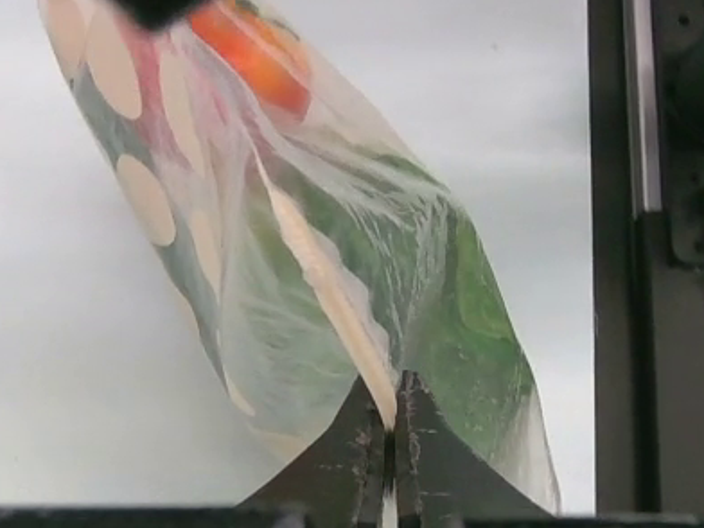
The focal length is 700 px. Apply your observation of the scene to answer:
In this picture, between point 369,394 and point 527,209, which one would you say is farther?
point 527,209

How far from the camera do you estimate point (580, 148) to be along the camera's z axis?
408mm

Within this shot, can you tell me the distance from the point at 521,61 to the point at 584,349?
0.177m

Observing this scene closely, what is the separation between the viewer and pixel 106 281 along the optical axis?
1.327 ft

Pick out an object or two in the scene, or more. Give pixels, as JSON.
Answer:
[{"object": "bag", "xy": [306, 268]}]

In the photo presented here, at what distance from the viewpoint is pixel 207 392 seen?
384mm

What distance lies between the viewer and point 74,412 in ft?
1.266

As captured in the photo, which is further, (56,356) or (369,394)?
(56,356)

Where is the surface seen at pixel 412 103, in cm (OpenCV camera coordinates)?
(3.6, -9.6, 42.2)

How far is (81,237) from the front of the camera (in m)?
0.412

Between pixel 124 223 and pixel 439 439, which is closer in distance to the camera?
pixel 439 439

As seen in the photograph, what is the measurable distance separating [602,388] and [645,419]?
28mm

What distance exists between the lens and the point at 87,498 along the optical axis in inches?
14.70

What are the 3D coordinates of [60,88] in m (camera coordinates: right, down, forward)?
(-0.175, -0.105, 0.439)

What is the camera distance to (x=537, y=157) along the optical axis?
40.8 centimetres

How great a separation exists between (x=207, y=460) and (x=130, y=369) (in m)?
0.066

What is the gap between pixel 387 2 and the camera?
441 mm

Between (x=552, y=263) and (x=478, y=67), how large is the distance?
5.03 inches
